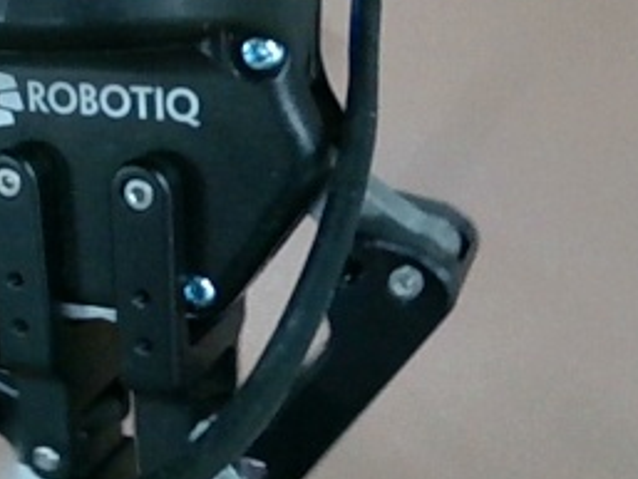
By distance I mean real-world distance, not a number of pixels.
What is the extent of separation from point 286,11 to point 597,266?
1.542 feet

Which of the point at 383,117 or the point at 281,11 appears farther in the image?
the point at 383,117

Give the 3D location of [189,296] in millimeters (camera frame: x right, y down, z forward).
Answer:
(-21, 9, 153)

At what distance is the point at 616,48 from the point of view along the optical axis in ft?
2.073

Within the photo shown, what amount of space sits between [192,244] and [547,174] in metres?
0.481

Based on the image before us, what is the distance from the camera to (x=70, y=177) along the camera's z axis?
0.151 meters

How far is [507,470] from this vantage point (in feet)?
1.756

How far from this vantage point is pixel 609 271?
57.3 centimetres

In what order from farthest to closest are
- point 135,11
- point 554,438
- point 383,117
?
1. point 383,117
2. point 554,438
3. point 135,11

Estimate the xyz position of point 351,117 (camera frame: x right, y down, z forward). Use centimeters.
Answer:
(0.5, -2.0, 15.5)

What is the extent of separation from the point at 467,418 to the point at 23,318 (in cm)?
42.2

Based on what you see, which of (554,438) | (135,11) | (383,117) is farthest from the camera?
(383,117)

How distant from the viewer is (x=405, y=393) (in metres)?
0.558

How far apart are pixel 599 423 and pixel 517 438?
0.149 ft

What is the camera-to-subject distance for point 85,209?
0.153m

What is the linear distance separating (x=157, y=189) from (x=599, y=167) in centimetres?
49.9

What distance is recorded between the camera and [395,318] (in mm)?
170

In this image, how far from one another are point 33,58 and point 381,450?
1.433ft

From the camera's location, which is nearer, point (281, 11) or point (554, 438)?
point (281, 11)

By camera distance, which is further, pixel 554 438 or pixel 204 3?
pixel 554 438

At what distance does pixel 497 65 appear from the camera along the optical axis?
0.637m

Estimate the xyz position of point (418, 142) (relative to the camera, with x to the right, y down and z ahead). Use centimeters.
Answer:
(6.3, -6.3, 62.1)

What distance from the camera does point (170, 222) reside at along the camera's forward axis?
145 mm
